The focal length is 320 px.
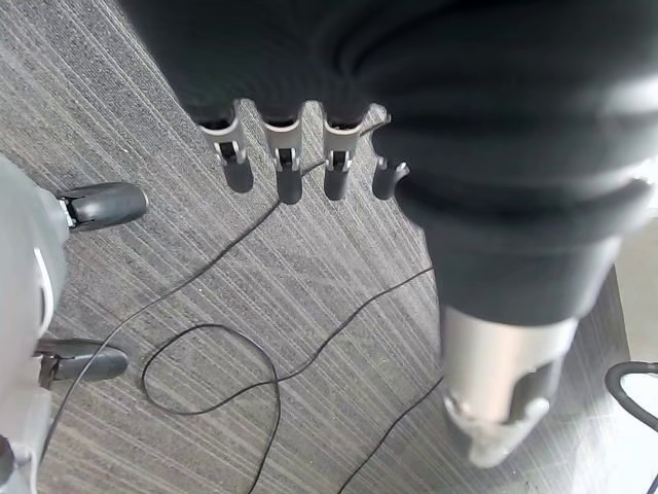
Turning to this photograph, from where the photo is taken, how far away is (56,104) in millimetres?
510

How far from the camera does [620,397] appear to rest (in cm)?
105.3

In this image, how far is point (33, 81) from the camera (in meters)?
0.491

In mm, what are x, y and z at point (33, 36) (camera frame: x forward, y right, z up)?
(479, -465, 348)

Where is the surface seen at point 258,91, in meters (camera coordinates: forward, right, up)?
(0.076, -0.018, 0.041)

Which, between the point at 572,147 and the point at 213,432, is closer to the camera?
the point at 572,147

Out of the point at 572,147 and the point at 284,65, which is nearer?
the point at 572,147

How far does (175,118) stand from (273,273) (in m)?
0.348

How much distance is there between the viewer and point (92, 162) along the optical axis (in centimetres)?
54.4

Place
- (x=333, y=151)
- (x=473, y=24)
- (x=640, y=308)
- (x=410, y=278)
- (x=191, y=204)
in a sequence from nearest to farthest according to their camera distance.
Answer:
(x=473, y=24)
(x=333, y=151)
(x=191, y=204)
(x=410, y=278)
(x=640, y=308)

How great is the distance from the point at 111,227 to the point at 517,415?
2.211 ft

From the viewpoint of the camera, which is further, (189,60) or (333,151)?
(333,151)

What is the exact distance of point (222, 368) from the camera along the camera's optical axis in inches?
27.64

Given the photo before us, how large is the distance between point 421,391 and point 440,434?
0.213m

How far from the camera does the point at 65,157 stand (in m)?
0.528

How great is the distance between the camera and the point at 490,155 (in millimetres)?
47

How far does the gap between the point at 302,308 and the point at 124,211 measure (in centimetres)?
40.3

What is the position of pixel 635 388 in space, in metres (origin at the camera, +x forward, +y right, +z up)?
(1.105, 1.044, -0.437)

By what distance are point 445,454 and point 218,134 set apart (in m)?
1.282

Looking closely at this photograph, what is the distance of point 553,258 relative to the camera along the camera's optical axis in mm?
51

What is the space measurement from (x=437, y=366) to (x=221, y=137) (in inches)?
40.44

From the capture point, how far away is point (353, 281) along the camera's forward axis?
2.657ft

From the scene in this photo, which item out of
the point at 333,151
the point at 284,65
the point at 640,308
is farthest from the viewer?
the point at 640,308
